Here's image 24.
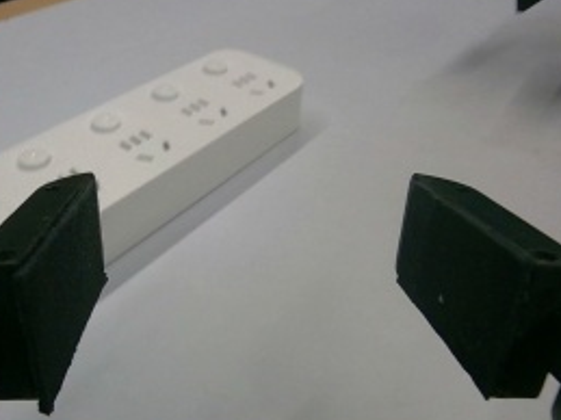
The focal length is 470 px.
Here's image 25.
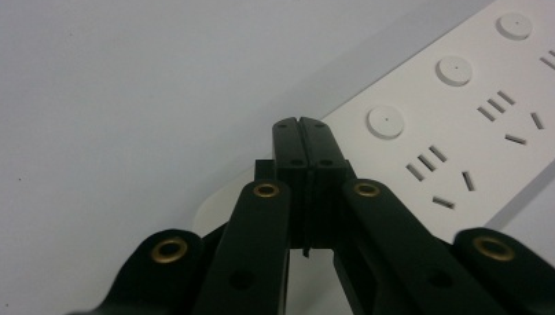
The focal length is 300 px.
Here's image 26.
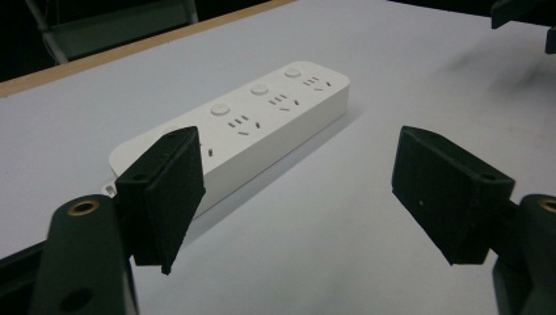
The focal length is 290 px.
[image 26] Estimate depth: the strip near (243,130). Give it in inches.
8.1
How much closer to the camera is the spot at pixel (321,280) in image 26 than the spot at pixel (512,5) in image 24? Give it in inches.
13.9
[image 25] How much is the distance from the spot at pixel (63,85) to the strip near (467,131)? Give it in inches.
8.2
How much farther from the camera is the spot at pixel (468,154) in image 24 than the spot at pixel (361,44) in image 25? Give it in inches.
4.6
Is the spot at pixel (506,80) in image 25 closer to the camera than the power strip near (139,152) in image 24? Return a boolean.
true
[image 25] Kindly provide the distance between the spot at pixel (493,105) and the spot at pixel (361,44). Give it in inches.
3.2
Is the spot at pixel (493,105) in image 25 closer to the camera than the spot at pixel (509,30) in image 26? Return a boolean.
true
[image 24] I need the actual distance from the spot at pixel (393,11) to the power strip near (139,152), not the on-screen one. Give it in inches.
13.7
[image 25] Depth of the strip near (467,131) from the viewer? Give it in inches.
4.7
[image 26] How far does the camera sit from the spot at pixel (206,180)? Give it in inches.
7.0
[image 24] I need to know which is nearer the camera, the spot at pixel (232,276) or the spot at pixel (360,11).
spot at pixel (232,276)
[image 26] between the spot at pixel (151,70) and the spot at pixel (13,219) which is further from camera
spot at pixel (151,70)
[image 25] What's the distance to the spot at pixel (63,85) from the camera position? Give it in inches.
6.8
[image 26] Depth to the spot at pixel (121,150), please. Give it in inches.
7.6
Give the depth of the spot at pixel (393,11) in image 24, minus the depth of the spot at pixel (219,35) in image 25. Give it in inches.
11.3
